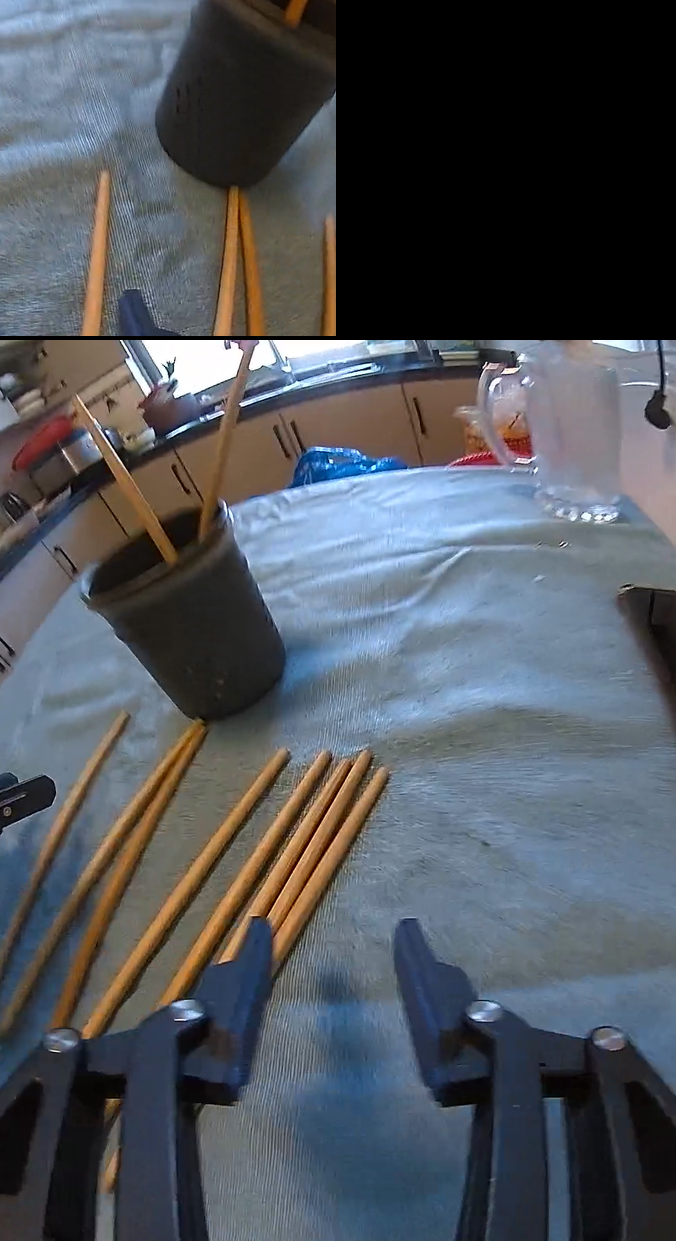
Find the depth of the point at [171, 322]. roughly 14.9 centimeters
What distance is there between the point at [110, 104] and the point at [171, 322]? roughly 12.5 centimeters
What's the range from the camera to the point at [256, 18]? roughly 12.8 centimeters
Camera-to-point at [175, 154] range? roughly 19.8 centimeters
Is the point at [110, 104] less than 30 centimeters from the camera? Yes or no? yes
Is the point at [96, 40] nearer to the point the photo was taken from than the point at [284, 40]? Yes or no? no
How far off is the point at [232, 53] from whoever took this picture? roughly 14.5 centimeters
